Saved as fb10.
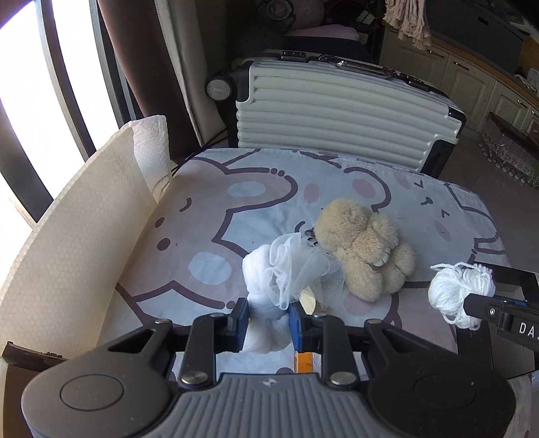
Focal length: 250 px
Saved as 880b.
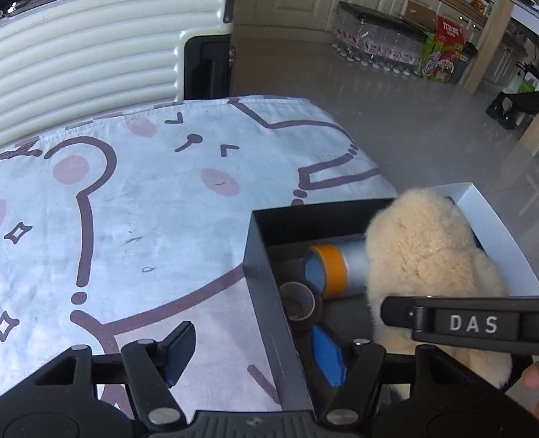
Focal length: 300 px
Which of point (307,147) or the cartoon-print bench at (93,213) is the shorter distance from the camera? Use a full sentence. Comparing point (307,147) and the cartoon-print bench at (93,213), the smaller distance from the camera belongs to the cartoon-print bench at (93,213).
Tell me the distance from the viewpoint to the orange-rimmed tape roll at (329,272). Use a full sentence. From the look of it, the orange-rimmed tape roll at (329,272) is 202 mm from the camera.
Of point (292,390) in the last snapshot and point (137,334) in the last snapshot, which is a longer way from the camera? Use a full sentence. Comparing how far point (292,390) in the last snapshot and point (137,334) in the last snapshot are from the camera, the farther is point (137,334) in the last snapshot.
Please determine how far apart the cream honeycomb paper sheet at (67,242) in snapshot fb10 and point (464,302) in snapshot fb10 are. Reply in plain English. Straight-line distance, the cream honeycomb paper sheet at (67,242) in snapshot fb10 to point (464,302) in snapshot fb10: 424 mm.
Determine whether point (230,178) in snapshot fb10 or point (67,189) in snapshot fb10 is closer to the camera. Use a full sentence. Looking at point (230,178) in snapshot fb10 and point (67,189) in snapshot fb10, the camera sits closer to point (67,189) in snapshot fb10.
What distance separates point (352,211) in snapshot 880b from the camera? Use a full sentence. The distance between the lens and point (352,211) in snapshot 880b is 221 mm.
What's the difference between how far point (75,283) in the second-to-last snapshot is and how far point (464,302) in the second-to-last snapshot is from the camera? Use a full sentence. The depth gap between point (464,302) in the second-to-last snapshot and the farther point (75,283) in the second-to-last snapshot is 103 mm.
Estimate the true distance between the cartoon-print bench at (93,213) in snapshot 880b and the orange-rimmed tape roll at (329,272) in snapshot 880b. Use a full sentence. The real-world distance between the cartoon-print bench at (93,213) in snapshot 880b and the orange-rimmed tape roll at (329,272) in snapshot 880b is approximately 220 mm.
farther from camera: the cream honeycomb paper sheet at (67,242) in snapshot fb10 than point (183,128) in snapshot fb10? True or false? False.
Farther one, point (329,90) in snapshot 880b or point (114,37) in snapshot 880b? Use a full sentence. Out of point (329,90) in snapshot 880b and point (114,37) in snapshot 880b, the one further from the camera is point (329,90) in snapshot 880b.
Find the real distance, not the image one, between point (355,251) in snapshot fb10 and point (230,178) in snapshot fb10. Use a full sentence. A string stretched from point (355,251) in snapshot fb10 to point (230,178) in snapshot fb10 would measure 268 mm.
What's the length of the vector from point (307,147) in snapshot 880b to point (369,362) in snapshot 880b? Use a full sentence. Between point (307,147) in snapshot 880b and point (369,362) in snapshot 880b, the distance is 310 mm.
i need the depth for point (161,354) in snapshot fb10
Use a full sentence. The depth at point (161,354) in snapshot fb10 is 75 mm.
